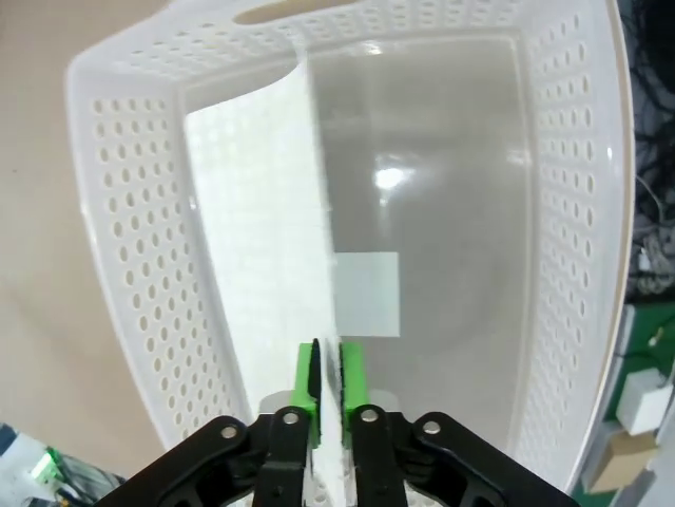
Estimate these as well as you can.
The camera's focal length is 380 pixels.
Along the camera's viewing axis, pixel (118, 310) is 158 mm out.
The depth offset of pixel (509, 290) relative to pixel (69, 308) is -79 mm.
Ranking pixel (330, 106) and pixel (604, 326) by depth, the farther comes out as pixel (330, 106).
